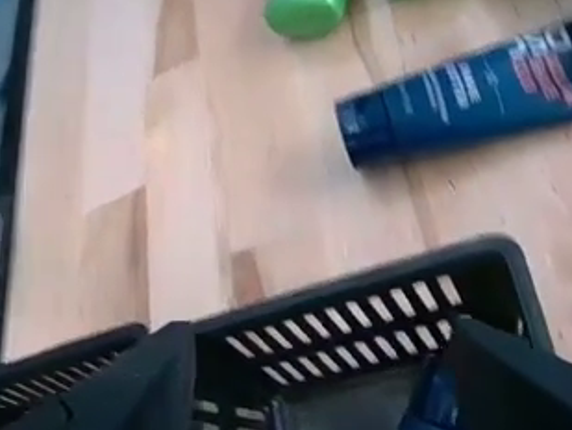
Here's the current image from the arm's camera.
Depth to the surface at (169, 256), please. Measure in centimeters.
It's roughly 27.6 cm from the lens.
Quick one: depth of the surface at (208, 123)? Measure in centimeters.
30.2 cm.
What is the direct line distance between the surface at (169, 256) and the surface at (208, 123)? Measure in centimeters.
Approximately 7.2 cm.
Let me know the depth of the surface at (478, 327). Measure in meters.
I'd estimate 0.099 m.
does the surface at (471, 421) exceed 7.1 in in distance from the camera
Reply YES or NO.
NO
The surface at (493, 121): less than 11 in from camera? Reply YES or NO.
YES
